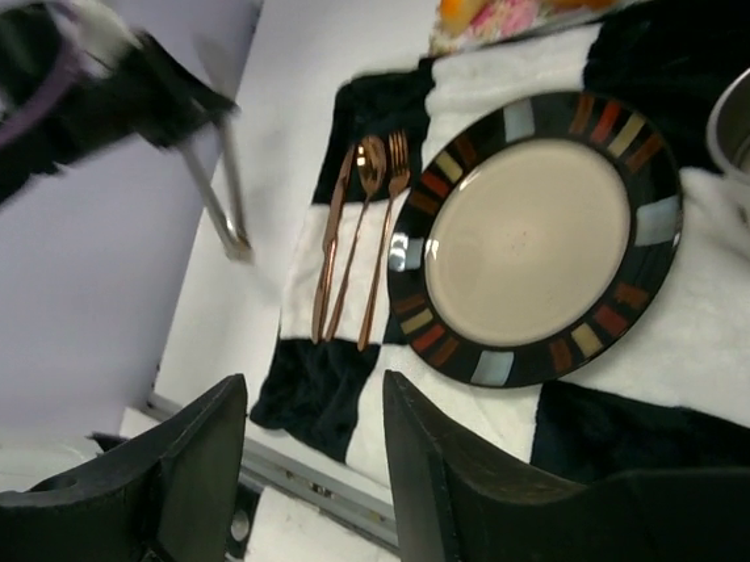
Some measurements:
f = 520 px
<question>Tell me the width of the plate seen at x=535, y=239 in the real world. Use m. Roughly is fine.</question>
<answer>Approx. 0.22m</answer>
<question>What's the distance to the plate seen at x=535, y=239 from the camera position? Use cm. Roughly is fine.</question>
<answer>Approx. 37cm</answer>
